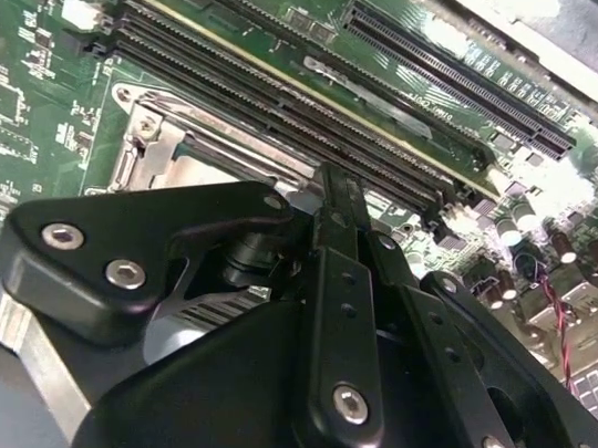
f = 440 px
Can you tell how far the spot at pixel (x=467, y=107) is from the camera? 155 millimeters
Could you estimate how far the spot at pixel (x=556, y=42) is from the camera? 74 millimeters
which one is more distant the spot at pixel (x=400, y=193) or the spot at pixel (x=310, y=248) the spot at pixel (x=400, y=193)
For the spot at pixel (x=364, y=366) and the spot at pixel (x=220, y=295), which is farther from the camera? the spot at pixel (x=220, y=295)
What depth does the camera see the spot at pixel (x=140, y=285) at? 73 millimeters
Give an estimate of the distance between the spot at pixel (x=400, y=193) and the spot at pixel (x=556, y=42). 102 millimeters
